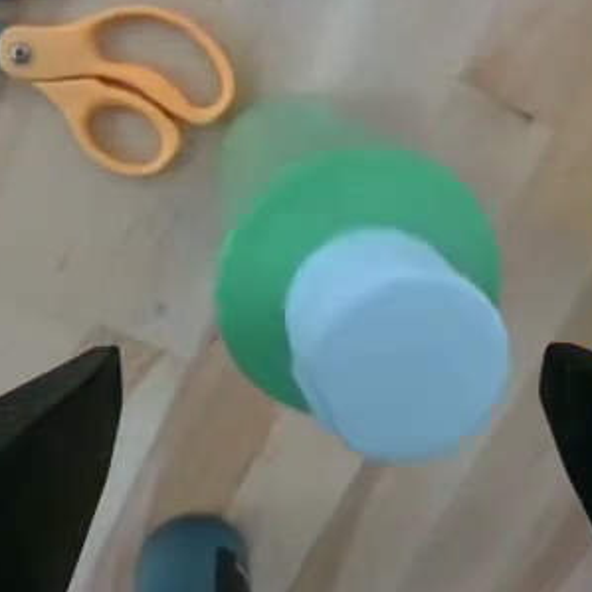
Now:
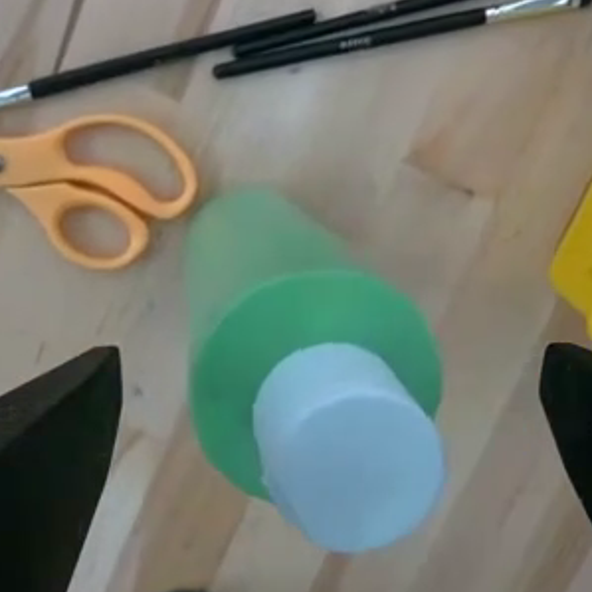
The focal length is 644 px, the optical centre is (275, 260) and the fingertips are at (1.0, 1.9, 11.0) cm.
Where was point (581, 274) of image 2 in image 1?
out of view
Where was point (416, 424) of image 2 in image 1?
[480, 314]
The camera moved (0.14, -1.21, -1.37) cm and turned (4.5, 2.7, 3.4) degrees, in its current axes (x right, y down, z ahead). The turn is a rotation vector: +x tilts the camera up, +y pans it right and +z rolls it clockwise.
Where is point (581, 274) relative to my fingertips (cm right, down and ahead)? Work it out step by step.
Same point in image 1: out of view, so can't triangulate
Depth ≈ 23.9 cm
Right of the camera = (x - centre x) × depth / focal length = (581 - 275) × 23.9 / 644 = 11.4 cm
Down from the camera = (y - centre y) × depth / focal length = (274 - 260) × 23.9 / 644 = 0.5 cm
Offset = (right, down, depth) - fingertips = (11.4, 0.5, 23.9) - (1.0, 1.9, 11.0) = (10.4, -1.4, 12.9) cm
Between the fingers? no
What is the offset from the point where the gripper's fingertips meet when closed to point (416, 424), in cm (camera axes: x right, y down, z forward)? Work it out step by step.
Same point in image 1: (480, 314)
Lens distortion: small
With the camera's turn undone = (480, 314) rotated by (-4.5, -2.7, -3.4) degrees = (453, 353)
Shift in y = 353 - 424 = -71 px
Pixels from centre = 353 - 260 = 93 px
Depth = (focal length × move down - pixels from centre × move ahead) / shift = (644 × (-1.21) - 93 × (-1.37)) / (-71) = (-779.24 - (-127.41)) / (-71) = -651.83 / (-71) = 9.2 cm
Right of the camera = (x - centre x) × depth / focal length = (416 - 275) × 9.2 / 644 = 2.0 cm
Down from the camera = (y - centre y) × depth / focal length = (424 - 260) × 9.2 / 644 = 2.3 cm
Offset = (right, down, depth) - fingertips = (2.0, 2.3, 9.2) - (1.0, 1.9, 11.0) = (1.0, 0.4, -1.8) cm
Between the fingers? yes
